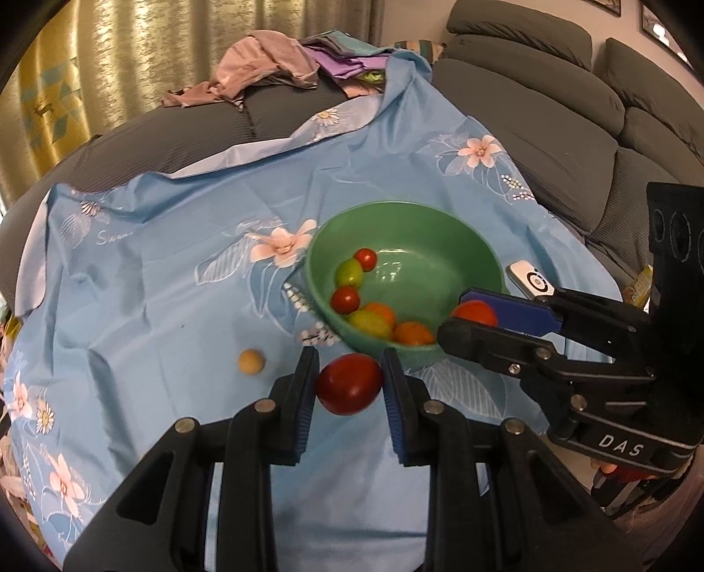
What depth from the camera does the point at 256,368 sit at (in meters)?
0.246

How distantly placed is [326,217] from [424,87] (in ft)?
1.764

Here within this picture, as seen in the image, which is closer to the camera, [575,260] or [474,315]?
[474,315]

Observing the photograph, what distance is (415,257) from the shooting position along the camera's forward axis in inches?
13.96

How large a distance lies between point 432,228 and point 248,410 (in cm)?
31.2

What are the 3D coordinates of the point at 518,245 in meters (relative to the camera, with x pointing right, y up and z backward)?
(0.305, 0.077, -0.424)

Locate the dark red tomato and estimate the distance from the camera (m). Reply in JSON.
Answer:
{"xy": [349, 384], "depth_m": 0.099}

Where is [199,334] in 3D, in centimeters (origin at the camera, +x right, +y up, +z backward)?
(-18.1, -5.5, -27.8)

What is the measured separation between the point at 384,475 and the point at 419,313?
0.603 feet

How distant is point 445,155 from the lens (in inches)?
23.41

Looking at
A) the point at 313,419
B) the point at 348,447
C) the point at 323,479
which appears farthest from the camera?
the point at 313,419

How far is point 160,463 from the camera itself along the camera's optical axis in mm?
46

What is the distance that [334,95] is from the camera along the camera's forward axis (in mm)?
577

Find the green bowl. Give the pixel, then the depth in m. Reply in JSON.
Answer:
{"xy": [457, 246], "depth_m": 0.316}

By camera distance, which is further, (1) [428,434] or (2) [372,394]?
(2) [372,394]

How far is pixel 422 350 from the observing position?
196 mm

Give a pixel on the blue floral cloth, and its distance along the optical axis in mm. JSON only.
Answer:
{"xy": [154, 286], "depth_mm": 297}

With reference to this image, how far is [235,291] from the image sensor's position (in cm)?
31.3

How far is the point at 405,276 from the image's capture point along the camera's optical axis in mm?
342

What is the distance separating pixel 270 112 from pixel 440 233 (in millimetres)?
487
